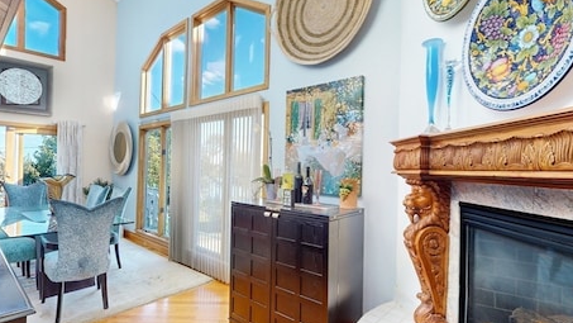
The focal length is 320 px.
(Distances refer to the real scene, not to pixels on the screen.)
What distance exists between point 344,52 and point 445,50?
895 millimetres

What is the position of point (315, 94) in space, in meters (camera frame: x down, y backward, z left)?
(-0.59, -2.87, -0.24)

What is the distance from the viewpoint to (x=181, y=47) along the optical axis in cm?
478

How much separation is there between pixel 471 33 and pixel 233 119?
2469mm

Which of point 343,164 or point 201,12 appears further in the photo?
point 201,12

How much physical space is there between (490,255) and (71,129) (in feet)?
20.7

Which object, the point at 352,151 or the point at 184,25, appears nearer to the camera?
the point at 352,151

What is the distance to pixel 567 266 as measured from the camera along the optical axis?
1.29 m

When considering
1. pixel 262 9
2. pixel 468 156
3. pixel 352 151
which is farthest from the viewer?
pixel 262 9

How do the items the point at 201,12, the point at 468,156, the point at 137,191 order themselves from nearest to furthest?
1. the point at 468,156
2. the point at 201,12
3. the point at 137,191

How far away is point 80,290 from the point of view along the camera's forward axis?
3196 millimetres

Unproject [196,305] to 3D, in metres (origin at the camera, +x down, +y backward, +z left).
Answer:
(1.40, -3.09, 0.88)

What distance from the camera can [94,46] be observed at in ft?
19.5

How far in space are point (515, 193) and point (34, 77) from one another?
6719 millimetres

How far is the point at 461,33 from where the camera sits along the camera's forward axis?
1870mm

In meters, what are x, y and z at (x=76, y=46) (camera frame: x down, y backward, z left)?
(-2.16, -5.75, 3.95)

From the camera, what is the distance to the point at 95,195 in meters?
4.26

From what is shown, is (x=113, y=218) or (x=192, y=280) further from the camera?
(x=192, y=280)

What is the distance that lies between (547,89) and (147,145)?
5.25 metres

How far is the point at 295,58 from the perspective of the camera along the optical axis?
9.64ft

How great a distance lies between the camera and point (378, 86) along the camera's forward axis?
8.19ft

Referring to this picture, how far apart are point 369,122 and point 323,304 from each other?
4.42 feet

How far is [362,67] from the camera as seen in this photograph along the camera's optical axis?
2591 mm
